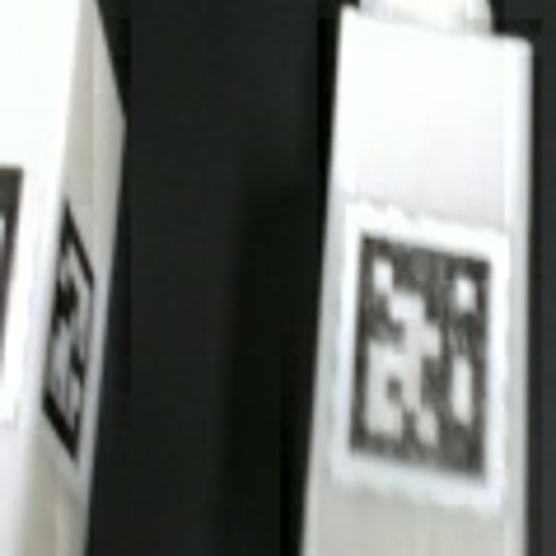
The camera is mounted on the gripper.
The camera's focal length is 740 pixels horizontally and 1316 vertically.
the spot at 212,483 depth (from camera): 13.0 cm
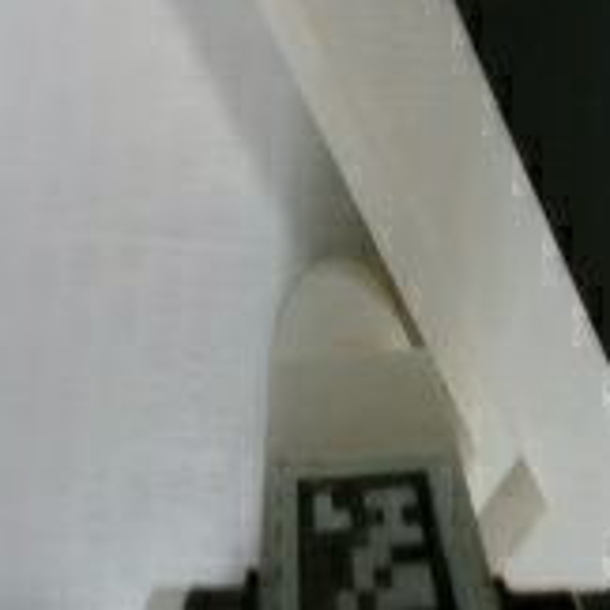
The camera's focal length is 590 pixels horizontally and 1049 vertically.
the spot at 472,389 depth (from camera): 11.7 cm
